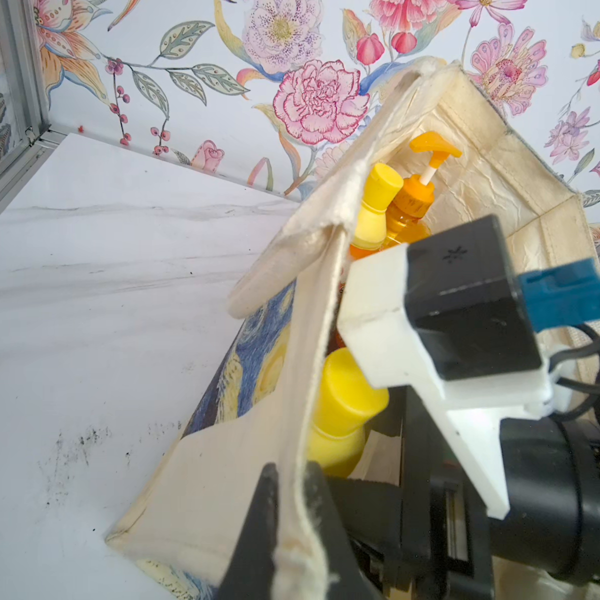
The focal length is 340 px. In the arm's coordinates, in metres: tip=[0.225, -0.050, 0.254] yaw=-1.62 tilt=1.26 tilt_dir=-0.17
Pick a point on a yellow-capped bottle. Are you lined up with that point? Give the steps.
Yellow-capped bottle: pixel (342, 410)
Going straight down, the gripper lands at: (184, 582)
Offset right in the picture: about 0.023 m
Offset up in the picture: about 0.028 m
Picture right, in the arm's axes = (cos(yaw), sin(yaw)) = (cos(-1.62), sin(-1.62)) = (-0.049, -0.999)
Picture up, in the arm's axes = (-sin(yaw), cos(yaw)) = (0.999, -0.049)
Move = offset right * picture right + offset up * picture up = 0.023 * (-0.049, -0.999) + 0.028 * (0.999, -0.049) = (0.027, -0.024) m
New position = tip + move = (0.225, -0.050) + (0.027, -0.024) = (0.252, -0.074) m
Distance to move = sqrt(0.027^2 + (-0.024)^2) = 0.036 m
Lined up (within 0.02 m)? 0.036 >= 0.02, so no
